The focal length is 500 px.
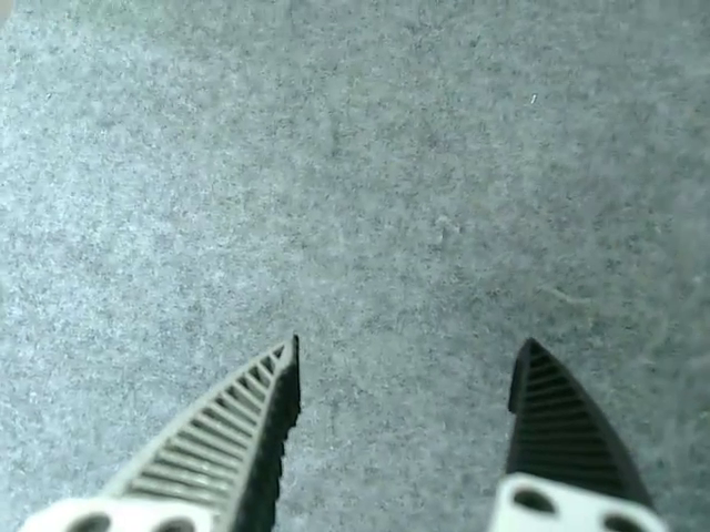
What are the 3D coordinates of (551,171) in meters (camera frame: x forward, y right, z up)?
(0.236, 0.093, 0.047)

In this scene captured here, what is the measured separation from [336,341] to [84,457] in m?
0.14

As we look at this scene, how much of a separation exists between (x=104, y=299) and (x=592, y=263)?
0.790 feet

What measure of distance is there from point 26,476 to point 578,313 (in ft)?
0.94

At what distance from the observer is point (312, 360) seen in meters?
0.24

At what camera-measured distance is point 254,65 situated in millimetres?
267

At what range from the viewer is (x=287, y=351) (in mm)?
121

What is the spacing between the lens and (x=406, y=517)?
0.736 ft

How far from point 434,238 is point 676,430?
132mm

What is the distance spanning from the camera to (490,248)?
235 mm

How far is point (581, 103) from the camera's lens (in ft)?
0.78

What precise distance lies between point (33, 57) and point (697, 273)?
371mm

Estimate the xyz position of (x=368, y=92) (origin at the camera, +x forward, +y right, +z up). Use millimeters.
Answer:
(255, 8, 91)

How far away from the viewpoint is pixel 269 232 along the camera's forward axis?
25.2 centimetres

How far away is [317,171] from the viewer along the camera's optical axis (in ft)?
0.83

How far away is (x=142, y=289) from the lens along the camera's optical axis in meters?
0.26

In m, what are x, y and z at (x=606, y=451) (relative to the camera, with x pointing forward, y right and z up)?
(0.085, 0.043, -0.031)

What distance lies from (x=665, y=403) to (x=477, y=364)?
8.0 centimetres
